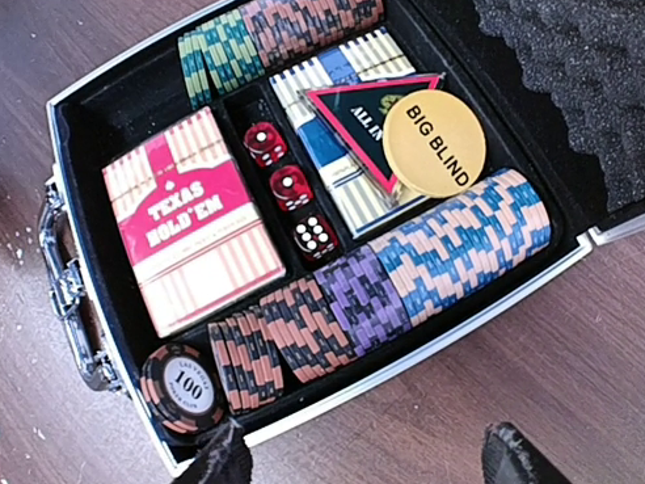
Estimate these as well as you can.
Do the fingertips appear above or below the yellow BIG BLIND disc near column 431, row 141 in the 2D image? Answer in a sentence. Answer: The fingertips appear below the yellow BIG BLIND disc near column 431, row 141 in the 2D image.
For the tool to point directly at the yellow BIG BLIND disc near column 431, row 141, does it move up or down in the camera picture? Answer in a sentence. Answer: In the camera picture, the vertical way to aim at the yellow BIG BLIND disc near column 431, row 141 is up.
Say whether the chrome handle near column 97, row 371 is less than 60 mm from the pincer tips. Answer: no
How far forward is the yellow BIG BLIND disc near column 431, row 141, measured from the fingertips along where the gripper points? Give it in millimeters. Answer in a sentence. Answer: Along the gripper's pointing direction, the yellow BIG BLIND disc near column 431, row 141 lies ahead of the fingertips by 118 mm.
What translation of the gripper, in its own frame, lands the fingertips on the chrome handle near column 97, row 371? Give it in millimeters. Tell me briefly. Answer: You'd move 125 mm left, 51 mm down and 66 mm forward.
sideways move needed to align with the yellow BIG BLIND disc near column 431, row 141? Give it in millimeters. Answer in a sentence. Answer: The lateral offset of the yellow BIG BLIND disc near column 431, row 141 from the gripper fingertips is 27 mm right.
